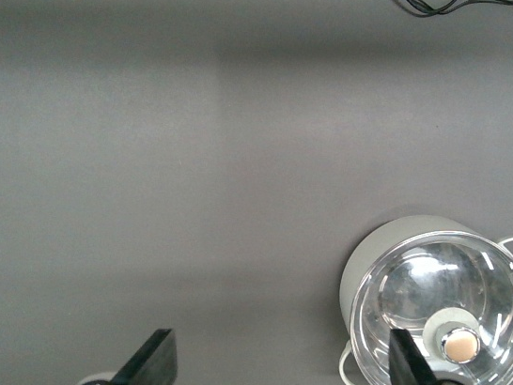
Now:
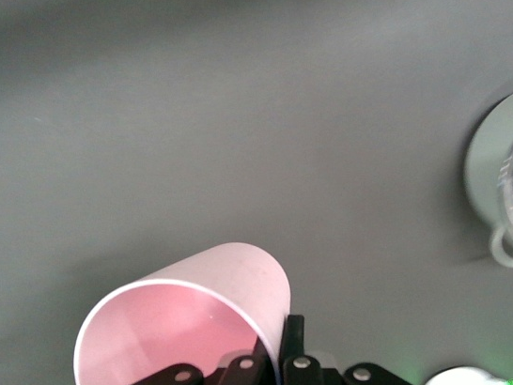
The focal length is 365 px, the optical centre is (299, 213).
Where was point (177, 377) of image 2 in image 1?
on the gripper
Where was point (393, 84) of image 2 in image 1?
[292, 177]
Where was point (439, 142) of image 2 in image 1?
[324, 245]
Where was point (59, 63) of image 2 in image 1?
out of view
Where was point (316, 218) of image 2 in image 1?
[186, 285]
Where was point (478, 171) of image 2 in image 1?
[347, 284]
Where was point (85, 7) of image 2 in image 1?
[20, 19]
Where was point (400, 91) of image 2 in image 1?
[297, 186]
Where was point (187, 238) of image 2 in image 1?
[47, 268]
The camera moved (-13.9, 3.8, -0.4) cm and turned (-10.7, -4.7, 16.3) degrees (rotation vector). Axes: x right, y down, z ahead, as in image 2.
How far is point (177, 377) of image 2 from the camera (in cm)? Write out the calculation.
Same point in image 1: it moves with the camera, so can't triangulate
Estimated depth ≈ 11.0 cm
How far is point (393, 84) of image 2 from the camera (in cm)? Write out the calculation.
Same point in image 1: (292, 177)
Lens distortion: small
Without the rotation = (292, 177) rotated by (10.7, 4.7, -16.3) degrees = (302, 106)
Parallax in x = 302 − 393 = -91 px
Pixels from centre = 302 − 299 = 3 px
Depth = (focal length × move right − pixels from centre × move ahead) / parallax = (365 × (-13.9) − 3 × (-0.4)) / (-91) = (-5073.5 − (-1.2)) / (-91) = -5072.3 / (-91) = 55.7 cm
